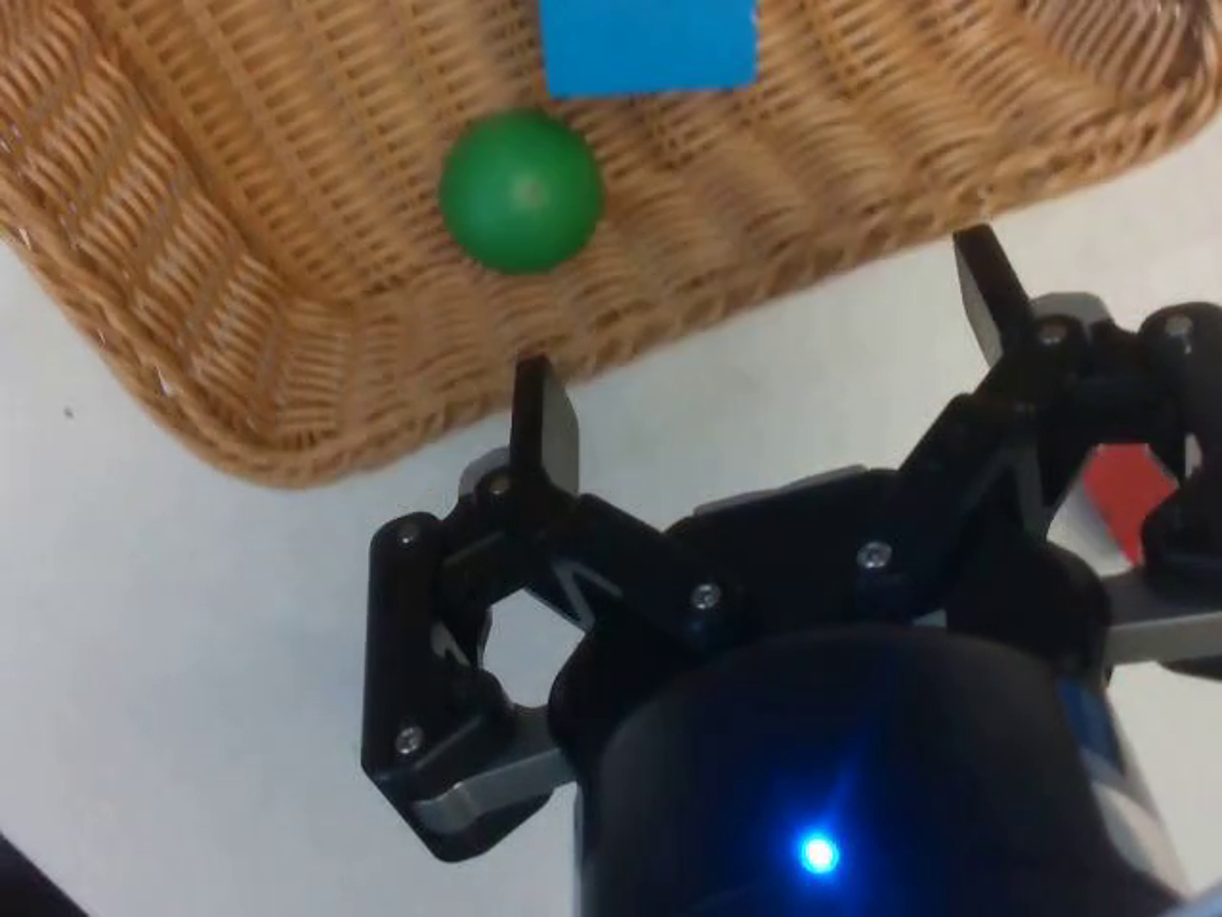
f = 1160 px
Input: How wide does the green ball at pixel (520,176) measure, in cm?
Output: around 4.2 cm
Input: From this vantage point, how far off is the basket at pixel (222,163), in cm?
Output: around 33.4 cm
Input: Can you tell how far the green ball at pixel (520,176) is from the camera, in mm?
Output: around 298 mm
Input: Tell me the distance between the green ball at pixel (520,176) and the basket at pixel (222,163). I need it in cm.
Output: around 9.6 cm
